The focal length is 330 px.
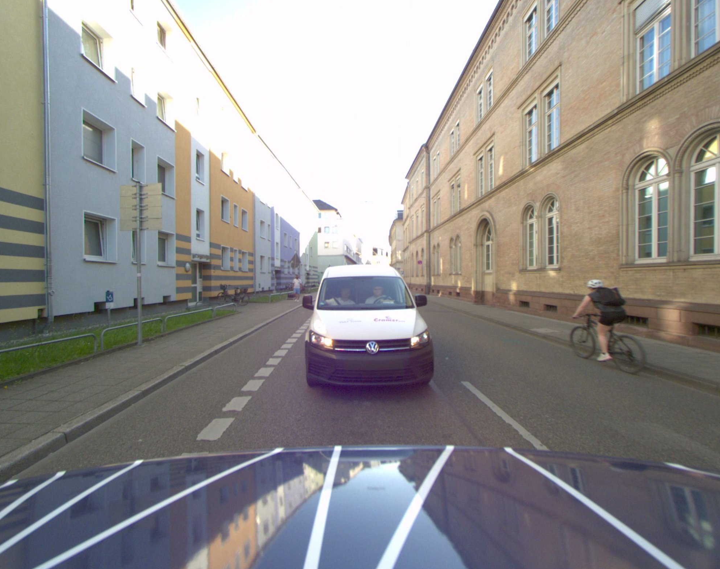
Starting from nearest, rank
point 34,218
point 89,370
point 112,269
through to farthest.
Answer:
point 89,370 < point 34,218 < point 112,269

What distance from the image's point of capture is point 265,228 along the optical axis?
26.3 meters

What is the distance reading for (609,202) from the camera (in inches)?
380

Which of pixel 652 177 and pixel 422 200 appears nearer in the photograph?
pixel 652 177

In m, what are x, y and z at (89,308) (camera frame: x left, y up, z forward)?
(7.47, -0.65, 8.65)

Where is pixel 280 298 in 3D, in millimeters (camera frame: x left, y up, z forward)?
(5656, -967, 22803)

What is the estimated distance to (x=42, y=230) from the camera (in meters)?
7.14

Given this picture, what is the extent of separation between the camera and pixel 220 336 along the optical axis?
8.94 m

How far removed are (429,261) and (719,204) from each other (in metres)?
24.5

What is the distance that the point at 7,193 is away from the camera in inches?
254

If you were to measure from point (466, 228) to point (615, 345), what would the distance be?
16280 millimetres

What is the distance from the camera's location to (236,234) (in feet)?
65.4

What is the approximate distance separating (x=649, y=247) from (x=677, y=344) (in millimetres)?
2683

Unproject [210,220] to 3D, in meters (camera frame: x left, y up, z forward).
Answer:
(7.66, 3.25, 16.30)

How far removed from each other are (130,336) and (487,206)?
55.7ft

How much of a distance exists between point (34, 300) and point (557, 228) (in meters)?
15.7

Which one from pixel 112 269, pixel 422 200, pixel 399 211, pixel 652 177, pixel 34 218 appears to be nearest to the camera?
pixel 34 218

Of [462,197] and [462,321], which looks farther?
[462,197]

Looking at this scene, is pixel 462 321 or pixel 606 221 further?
pixel 462 321

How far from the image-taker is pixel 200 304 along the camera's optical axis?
13.9 meters

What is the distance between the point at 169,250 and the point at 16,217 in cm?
629

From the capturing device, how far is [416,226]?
37.1 meters

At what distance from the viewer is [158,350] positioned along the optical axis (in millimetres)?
7071
